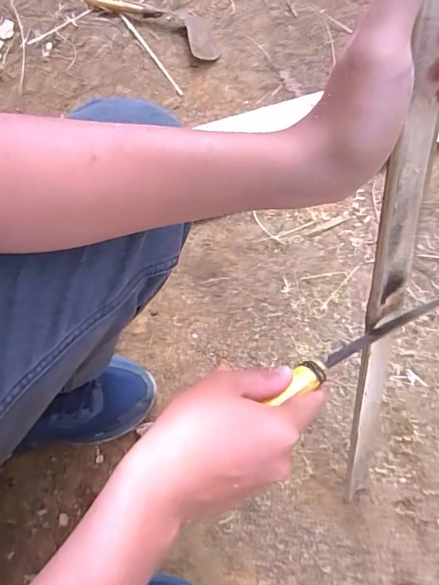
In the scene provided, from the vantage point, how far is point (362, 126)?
0.222 metres

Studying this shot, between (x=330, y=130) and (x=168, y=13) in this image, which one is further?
(x=168, y=13)

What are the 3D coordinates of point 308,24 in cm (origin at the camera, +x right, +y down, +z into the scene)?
(22.8, -69.0, 112.3)

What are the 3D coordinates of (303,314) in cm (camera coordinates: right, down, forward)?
(12.8, 2.8, 77.9)

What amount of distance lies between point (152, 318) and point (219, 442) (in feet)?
1.515

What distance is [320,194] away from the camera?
10.12 inches

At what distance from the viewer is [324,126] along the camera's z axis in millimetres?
231

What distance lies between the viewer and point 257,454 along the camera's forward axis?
12.39 inches

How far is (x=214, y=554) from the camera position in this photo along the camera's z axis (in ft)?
2.104

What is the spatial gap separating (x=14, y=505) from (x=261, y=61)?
99.0 centimetres

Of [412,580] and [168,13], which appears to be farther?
[168,13]

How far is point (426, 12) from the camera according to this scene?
0.779 ft

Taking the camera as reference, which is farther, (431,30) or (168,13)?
(168,13)

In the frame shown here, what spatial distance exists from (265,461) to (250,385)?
0.165 ft

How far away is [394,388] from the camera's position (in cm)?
75.7

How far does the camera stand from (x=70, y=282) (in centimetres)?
32.6

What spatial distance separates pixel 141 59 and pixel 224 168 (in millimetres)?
925

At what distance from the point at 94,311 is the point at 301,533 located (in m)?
0.461

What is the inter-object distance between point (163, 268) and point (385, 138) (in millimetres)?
191

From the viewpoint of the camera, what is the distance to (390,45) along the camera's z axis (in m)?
0.205

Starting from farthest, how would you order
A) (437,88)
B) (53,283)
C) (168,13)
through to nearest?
(168,13) > (53,283) > (437,88)

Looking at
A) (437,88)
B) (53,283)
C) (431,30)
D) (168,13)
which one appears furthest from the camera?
(168,13)

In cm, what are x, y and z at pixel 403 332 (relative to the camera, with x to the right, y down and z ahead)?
(27.9, 5.4, 78.7)
